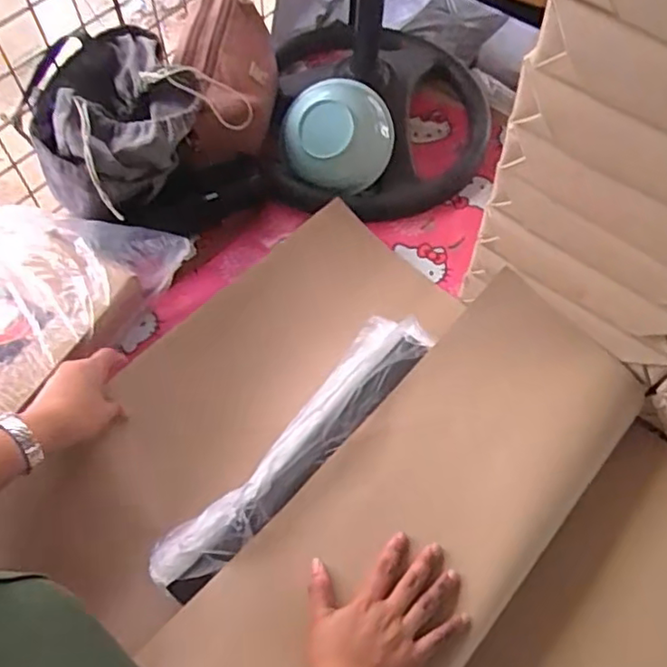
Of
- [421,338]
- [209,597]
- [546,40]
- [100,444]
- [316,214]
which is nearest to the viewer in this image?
[546,40]

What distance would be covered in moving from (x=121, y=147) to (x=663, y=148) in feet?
1.909

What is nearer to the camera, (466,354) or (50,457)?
(50,457)

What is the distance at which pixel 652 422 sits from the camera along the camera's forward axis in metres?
0.745

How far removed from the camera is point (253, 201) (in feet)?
2.827

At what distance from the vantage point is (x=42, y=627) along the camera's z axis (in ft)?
1.018

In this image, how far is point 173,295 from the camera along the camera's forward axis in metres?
0.824

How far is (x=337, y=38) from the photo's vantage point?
3.477 feet

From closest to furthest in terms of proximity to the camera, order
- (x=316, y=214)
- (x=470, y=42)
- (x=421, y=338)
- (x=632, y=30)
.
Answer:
1. (x=632, y=30)
2. (x=421, y=338)
3. (x=316, y=214)
4. (x=470, y=42)

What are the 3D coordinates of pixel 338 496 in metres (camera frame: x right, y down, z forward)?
(0.005, 0.170, 0.641)

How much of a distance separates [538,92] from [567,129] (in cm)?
4.5

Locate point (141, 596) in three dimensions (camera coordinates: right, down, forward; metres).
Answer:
(-0.195, 0.268, 0.625)

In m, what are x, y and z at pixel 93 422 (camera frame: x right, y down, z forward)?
(-0.241, 0.089, 0.622)

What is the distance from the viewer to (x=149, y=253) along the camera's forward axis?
0.783m

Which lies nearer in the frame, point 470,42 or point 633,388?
point 633,388

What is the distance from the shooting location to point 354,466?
65.9 cm

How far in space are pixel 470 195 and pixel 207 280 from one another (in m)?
0.416

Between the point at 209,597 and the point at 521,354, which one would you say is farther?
the point at 521,354

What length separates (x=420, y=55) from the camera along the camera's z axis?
40.08 inches

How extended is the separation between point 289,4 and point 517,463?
2.997 feet

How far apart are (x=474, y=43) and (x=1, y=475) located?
1.088 m

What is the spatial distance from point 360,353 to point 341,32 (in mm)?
647

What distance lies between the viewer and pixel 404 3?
4.120ft
